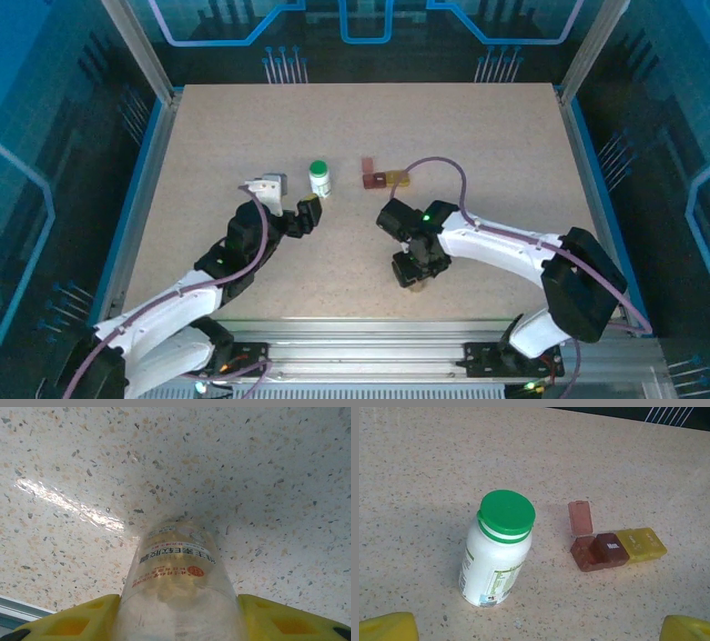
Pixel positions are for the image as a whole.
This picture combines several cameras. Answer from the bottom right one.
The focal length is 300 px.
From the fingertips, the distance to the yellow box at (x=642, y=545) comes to 29cm.
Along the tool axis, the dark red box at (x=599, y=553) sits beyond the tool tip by 21cm.
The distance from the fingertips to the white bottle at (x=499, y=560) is 12cm.
